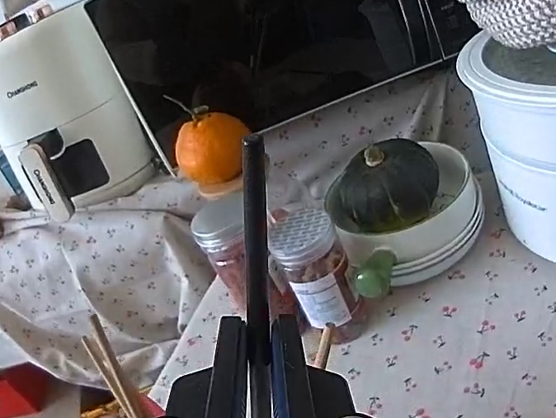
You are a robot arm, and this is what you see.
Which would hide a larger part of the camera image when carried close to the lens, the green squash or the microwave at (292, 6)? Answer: the microwave
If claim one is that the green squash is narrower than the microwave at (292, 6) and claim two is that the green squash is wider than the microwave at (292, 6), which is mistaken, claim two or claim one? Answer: claim two
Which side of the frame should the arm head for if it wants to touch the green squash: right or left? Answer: right
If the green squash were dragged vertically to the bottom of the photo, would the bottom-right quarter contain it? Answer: yes
